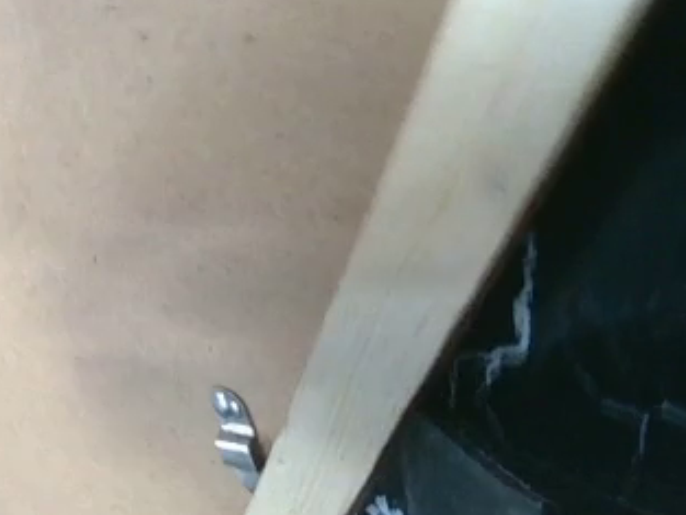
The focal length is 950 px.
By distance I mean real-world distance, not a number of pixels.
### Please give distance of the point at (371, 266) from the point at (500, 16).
3.8 cm.

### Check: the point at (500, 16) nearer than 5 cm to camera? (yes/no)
No.

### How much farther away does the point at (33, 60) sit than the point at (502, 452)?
2.6 cm.

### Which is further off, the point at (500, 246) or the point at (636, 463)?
The point at (636, 463).

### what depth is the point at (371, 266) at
12.8 cm.

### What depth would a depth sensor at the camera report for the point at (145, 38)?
13.5 cm.

